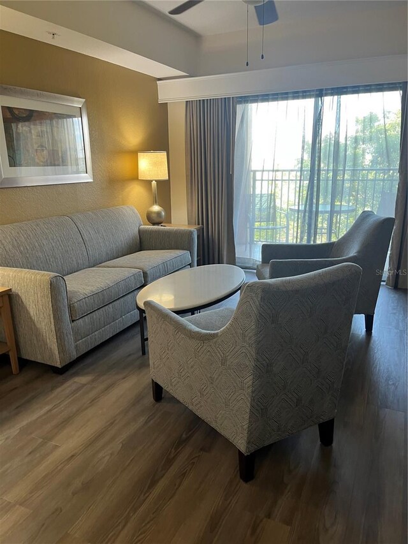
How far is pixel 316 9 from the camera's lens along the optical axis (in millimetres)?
3594

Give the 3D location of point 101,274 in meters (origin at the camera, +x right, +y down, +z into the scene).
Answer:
(-0.81, 0.02, 3.08)

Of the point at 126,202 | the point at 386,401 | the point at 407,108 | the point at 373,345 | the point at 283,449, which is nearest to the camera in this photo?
the point at 283,449

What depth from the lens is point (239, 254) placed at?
4926 mm

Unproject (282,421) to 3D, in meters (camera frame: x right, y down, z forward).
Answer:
(0.32, 0.61, 1.60)

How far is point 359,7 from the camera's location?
11.6ft

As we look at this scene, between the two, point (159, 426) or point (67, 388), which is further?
point (67, 388)

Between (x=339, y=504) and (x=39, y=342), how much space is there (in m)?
1.91

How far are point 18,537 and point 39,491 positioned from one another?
21 cm

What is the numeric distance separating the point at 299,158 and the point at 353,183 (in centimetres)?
64

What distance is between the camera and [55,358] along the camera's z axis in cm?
247

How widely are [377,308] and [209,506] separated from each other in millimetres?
2597

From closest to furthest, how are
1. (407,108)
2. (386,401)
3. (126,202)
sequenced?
(386,401) → (407,108) → (126,202)

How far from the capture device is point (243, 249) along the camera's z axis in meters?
4.88

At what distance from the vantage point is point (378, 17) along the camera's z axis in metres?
3.60

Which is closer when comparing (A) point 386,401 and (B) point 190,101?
(A) point 386,401

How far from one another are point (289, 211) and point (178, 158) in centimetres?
158

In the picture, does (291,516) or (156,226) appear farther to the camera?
(156,226)

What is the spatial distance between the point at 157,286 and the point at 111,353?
591 millimetres

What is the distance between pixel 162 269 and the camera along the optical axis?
11.6 feet

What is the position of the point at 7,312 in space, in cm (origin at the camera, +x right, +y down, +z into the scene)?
(-124, 26, 245)

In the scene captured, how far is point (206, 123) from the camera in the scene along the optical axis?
4.59 m

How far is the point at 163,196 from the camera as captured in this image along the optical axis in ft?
16.4
